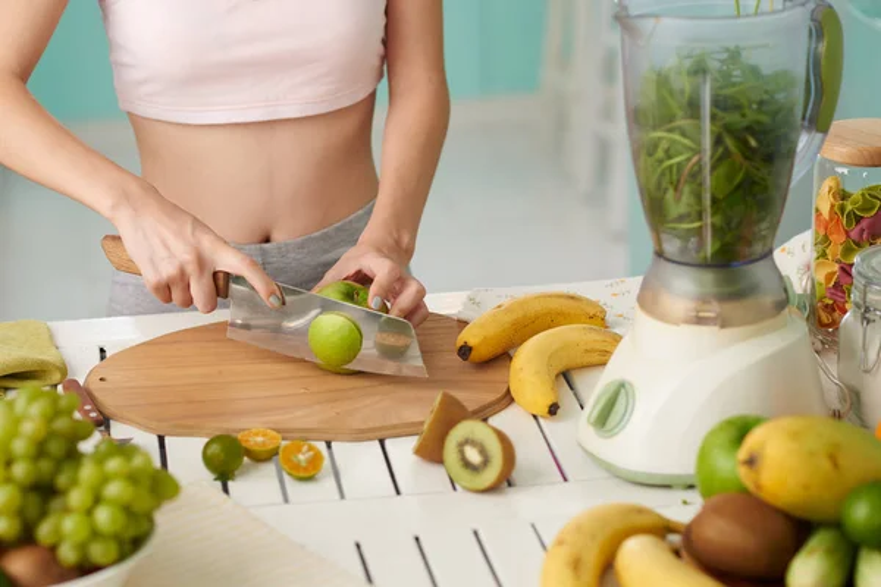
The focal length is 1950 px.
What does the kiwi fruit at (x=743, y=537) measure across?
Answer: The estimated width of the kiwi fruit at (x=743, y=537) is 0.2 ft.
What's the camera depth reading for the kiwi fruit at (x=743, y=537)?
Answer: The z-distance from the camera to the kiwi fruit at (x=743, y=537) is 4.2 ft.
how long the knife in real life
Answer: The longest measurement of the knife is around 0.9 ft.
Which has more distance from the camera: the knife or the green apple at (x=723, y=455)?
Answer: Between the knife and the green apple at (x=723, y=455), the one that lies farther from the camera is the knife.
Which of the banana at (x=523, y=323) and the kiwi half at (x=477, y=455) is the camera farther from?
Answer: In this photo, of the banana at (x=523, y=323) and the kiwi half at (x=477, y=455), the more distant one is the banana.
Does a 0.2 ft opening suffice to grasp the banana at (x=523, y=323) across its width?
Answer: Yes.
